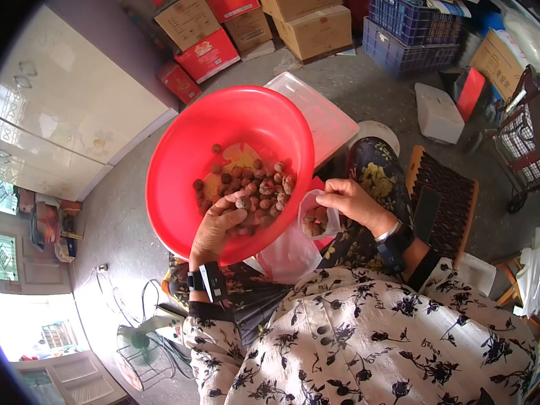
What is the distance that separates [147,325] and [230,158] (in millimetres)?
980

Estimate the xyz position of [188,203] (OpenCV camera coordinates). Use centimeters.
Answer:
(-25.7, 0.3, 62.0)

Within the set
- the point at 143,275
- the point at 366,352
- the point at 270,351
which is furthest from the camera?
the point at 143,275

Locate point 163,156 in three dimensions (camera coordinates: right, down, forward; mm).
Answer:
(-338, -145, 586)

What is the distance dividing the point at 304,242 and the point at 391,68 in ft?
3.495

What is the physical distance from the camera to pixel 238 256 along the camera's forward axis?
1.359 feet

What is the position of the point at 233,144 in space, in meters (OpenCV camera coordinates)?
(-0.126, -0.195, 0.674)

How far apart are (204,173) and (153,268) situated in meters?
0.840

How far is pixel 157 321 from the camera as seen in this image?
926mm

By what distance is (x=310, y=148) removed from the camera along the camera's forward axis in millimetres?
427

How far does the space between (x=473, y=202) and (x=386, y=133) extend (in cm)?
45.2

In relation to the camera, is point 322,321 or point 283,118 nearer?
point 322,321

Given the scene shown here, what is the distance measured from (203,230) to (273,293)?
0.754ft

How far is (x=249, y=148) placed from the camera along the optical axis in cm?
65.3

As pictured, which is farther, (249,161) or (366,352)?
(249,161)

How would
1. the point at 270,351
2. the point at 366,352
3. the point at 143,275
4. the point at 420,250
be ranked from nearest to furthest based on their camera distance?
the point at 366,352 → the point at 270,351 → the point at 420,250 → the point at 143,275

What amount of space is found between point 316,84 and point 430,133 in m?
0.673

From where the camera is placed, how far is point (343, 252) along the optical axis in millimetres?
414

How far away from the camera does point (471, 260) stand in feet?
1.355

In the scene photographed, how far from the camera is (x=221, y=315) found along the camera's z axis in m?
0.334

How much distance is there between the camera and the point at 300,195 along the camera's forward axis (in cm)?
40.7

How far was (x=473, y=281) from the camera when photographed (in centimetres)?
46.4

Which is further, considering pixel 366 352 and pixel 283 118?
pixel 283 118
